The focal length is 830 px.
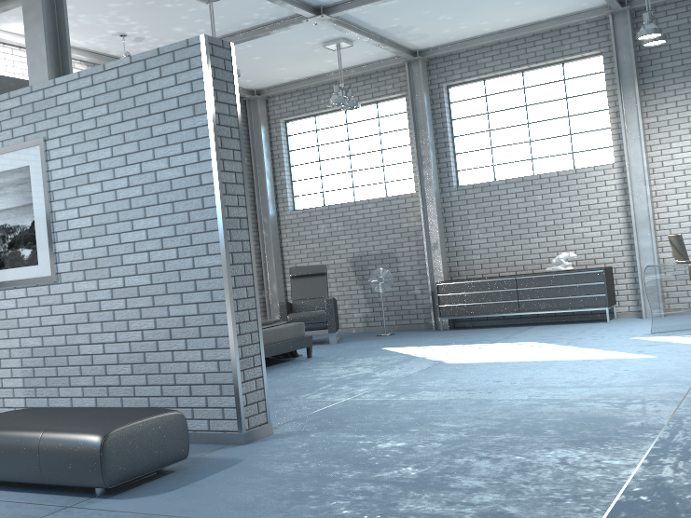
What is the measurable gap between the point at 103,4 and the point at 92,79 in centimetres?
349

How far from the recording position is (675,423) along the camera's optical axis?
4.52m

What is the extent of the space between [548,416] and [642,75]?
23.3 feet

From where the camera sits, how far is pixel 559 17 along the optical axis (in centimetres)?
1095

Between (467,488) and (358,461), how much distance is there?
0.81 meters

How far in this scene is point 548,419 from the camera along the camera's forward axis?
4.91m

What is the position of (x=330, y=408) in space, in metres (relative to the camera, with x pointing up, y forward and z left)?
(-1.08, 5.98, 0.11)

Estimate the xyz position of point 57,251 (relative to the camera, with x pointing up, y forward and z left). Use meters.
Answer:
(0.05, 5.63, 2.00)

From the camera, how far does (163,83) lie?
5.14 meters

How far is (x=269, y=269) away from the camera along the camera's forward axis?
13248mm

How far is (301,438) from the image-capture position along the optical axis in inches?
196

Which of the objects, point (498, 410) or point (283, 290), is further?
point (283, 290)

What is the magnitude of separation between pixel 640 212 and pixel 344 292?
4.47 metres

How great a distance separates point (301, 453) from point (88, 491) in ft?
3.79

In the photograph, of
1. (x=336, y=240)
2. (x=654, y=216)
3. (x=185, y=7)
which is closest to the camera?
(x=185, y=7)

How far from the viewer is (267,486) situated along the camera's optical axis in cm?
391

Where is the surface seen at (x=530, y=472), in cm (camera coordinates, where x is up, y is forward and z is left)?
(-96, 377, -82)

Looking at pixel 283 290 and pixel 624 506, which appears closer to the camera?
pixel 624 506

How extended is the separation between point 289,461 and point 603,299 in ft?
23.4

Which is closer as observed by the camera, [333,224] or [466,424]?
[466,424]

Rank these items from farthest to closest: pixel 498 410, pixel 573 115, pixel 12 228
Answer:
1. pixel 573 115
2. pixel 12 228
3. pixel 498 410

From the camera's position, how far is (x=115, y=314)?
17.7 feet

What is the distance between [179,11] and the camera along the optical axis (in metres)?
9.00
